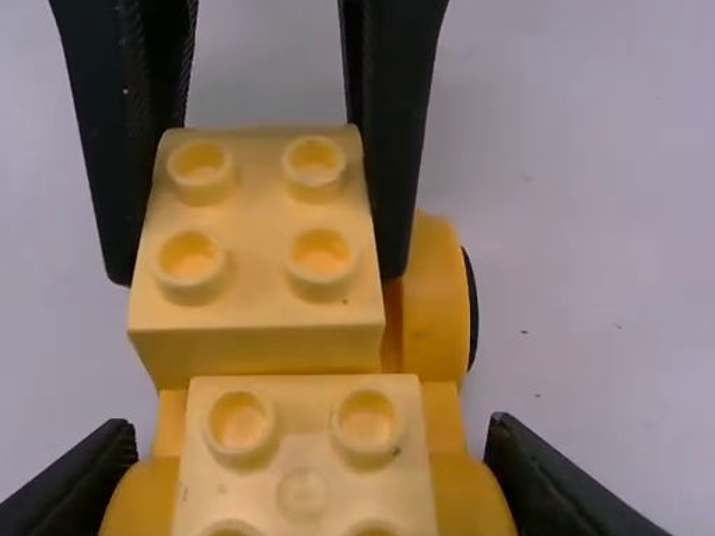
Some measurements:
Operator: Estimate the camera's range to the pale yellow block located at [307, 468]. [centimeters] Answer in a sentence.
Robot: The distance from the camera to the pale yellow block located at [307, 468] is 7 centimetres.
